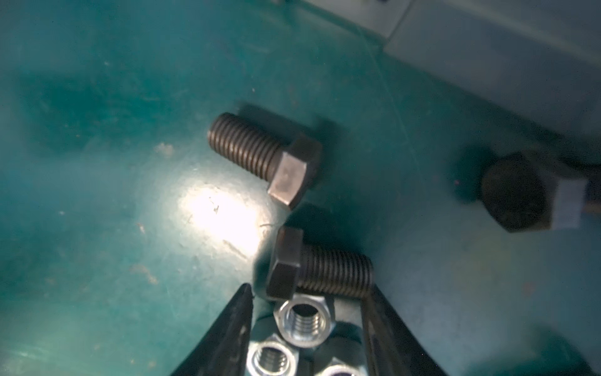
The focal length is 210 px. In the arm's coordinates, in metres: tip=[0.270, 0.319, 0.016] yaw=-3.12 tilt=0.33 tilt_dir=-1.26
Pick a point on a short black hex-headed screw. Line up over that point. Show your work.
Short black hex-headed screw: at (320, 265)
Spot straight below the gripper: (310, 301)
Gap right in the picture ~ 0.005 m
Gap up in the picture ~ 0.024 m
Picture right, in the arm's axes = (cos(yaw), sin(yaw)) = (cos(-3.12), sin(-3.12)) = (-1.000, -0.022)
Picture up, in the arm's axes = (-sin(yaw), cos(yaw)) = (0.022, -1.000)
Move = gap right * picture right + gap up * picture up = 0.005 * (-1.000, -0.022) + 0.024 * (0.022, -1.000) = (-0.004, -0.024) m
New position = tip + move = (0.270, 0.319) + (-0.004, -0.024) = (0.266, 0.295) m
Length of the move = sqrt((-0.004)**2 + (-0.024)**2) = 0.024 m
Lined up already (within 0.02 m)? 0.024 >= 0.02, so no
